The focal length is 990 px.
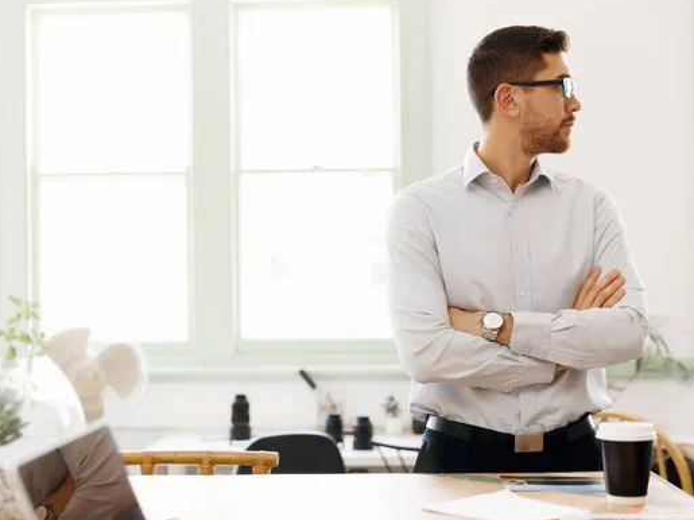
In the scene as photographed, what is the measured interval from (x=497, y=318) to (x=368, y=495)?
67 centimetres

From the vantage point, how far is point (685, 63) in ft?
15.7

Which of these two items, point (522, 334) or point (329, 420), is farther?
point (329, 420)

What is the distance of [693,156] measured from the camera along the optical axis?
4.75m

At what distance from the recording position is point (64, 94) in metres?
5.06

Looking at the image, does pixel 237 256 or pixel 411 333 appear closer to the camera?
pixel 411 333

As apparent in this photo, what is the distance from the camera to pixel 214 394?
4.85 meters

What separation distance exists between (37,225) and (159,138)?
77 cm

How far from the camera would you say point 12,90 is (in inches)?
196

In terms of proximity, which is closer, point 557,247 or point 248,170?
point 557,247

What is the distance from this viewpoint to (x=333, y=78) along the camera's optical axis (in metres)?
5.02

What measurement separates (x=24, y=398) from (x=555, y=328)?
5.12ft

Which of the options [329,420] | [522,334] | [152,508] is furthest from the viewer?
[329,420]

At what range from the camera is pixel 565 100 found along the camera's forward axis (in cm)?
255

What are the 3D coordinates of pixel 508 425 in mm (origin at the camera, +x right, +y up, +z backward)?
(378, -386, -2322)

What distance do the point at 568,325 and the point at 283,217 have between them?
2.79m

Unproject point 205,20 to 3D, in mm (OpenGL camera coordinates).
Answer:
(-700, 1183, -4905)

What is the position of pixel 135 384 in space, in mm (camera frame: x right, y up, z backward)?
(-270, -159, -1264)

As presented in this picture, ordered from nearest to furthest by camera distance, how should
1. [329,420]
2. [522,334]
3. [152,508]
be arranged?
[152,508]
[522,334]
[329,420]

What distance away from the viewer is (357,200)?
498 cm

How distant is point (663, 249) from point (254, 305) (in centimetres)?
201

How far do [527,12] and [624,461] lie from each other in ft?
11.5

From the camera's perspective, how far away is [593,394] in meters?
2.40
